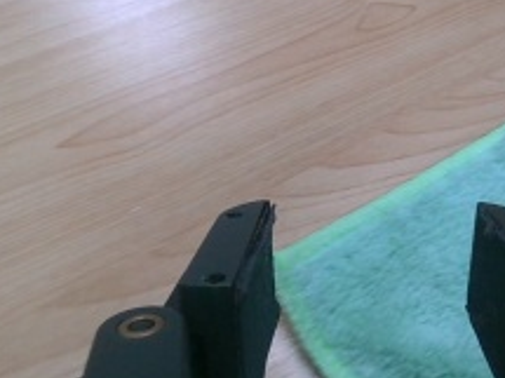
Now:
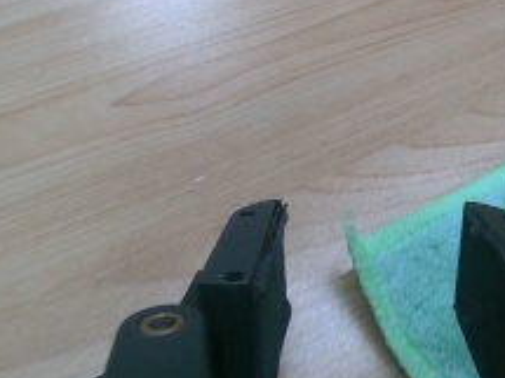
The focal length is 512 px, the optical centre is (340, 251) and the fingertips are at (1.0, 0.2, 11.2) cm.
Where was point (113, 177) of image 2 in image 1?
[58, 212]
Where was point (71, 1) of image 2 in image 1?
[18, 56]
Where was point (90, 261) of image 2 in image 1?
[36, 289]
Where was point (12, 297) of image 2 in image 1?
out of view
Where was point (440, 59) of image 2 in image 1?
[359, 86]
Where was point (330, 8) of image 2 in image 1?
[258, 45]
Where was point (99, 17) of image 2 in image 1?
[45, 69]
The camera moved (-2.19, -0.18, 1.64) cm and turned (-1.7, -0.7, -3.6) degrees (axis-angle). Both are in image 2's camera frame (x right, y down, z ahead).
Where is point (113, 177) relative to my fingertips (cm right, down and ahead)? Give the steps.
Same point in image 1: (58, 212)
Lens distortion: small
Without the rotation = (58, 212) rotated by (1.7, 0.7, 3.6) degrees = (69, 180)
Shift in x = 69 - 113 = -44 px
Pixels from centre = 69 - 340 = -271 px
Depth = (focal length · move right - pixels from centre · move ahead) / shift = (512 · (-2.19) - (-271) · 1.64) / (-44) = (-1121.28 - (-444.44)) / (-44) = -676.84 / (-44) = 15.4 cm
Right of the camera = (x - centre x) · depth / focal length = (113 - 340) · 15.4 / 512 = -6.8 cm
Down from the camera = (y - centre y) · depth / focal length = (177 - 251) · 15.4 / 512 = -2.2 cm
Offset = (right, down, depth) - fingertips = (-6.8, -2.2, 15.4) - (1.0, 0.2, 11.2) = (-7.8, -2.4, 4.2) cm
Between the fingers? no
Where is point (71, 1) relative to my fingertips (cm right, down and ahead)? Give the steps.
Same point in image 1: (18, 56)
Lens distortion: small
Without the rotation = (18, 56) rotated by (1.7, 0.7, 3.6) degrees = (36, 20)
Shift in x = 36 - 71 = -35 px
Pixels from centre = 36 - 340 = -304 px
Depth = (focal length · move right - pixels from centre · move ahead) / shift = (512 · (-2.19) - (-304) · 1.64) / (-35) = (-1121.28 - (-498.56)) / (-35) = -622.72 / (-35) = 17.8 cm
Right of the camera ≈ -9.5 cm
Down from the camera ≈ -8.8 cm
Offset = (right, down, depth) - fingertips = (-9.5, -8.8, 17.8) - (1.0, 0.2, 11.2) = (-10.5, -9.0, 6.6) cm
Between the fingers? no
